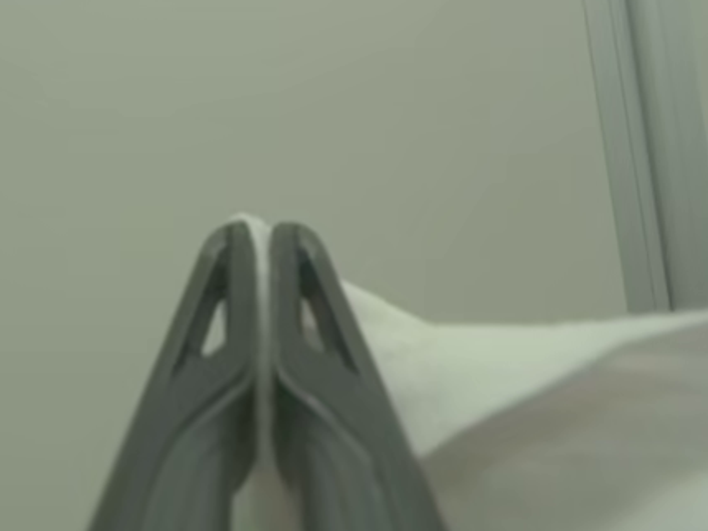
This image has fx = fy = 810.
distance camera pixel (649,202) 54.8 centimetres
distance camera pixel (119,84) 52.4 centimetres
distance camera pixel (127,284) 53.7 centimetres
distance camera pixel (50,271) 52.8 centimetres
